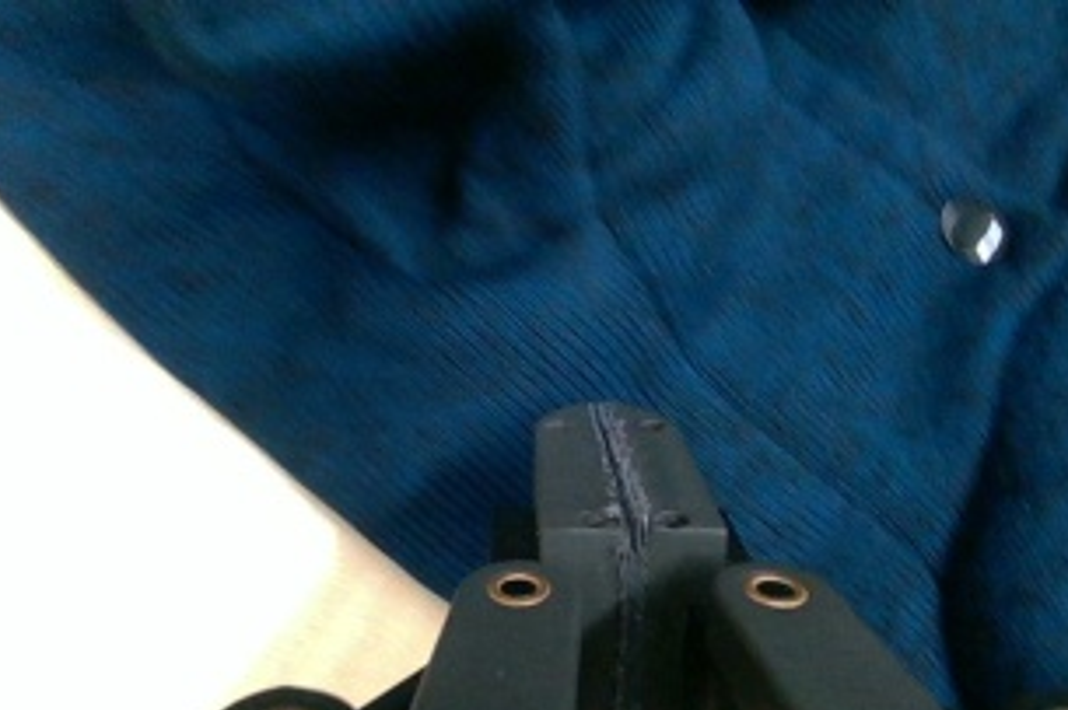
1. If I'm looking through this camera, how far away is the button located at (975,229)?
about 16.5 cm
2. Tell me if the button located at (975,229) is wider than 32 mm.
no
